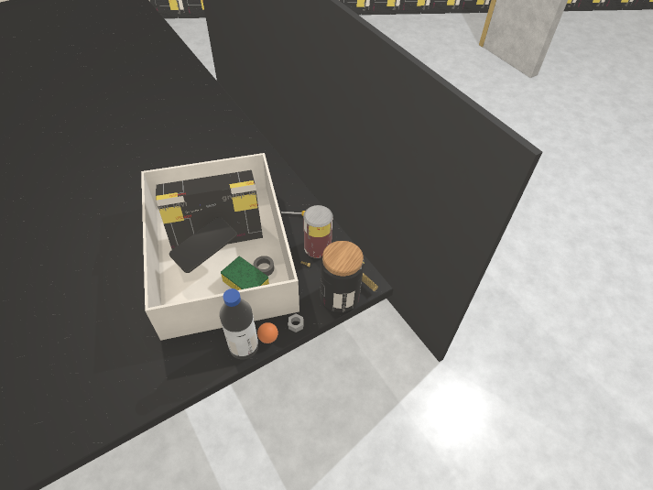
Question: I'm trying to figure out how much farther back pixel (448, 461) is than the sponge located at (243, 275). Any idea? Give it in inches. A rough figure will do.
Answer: 20 in

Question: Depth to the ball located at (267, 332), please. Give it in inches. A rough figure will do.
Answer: 39 in

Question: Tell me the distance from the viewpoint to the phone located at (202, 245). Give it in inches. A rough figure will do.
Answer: 42 in

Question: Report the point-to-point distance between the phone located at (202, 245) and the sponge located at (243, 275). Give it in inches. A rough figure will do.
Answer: 4 in

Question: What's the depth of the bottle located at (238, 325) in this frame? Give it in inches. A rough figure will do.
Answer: 35 in

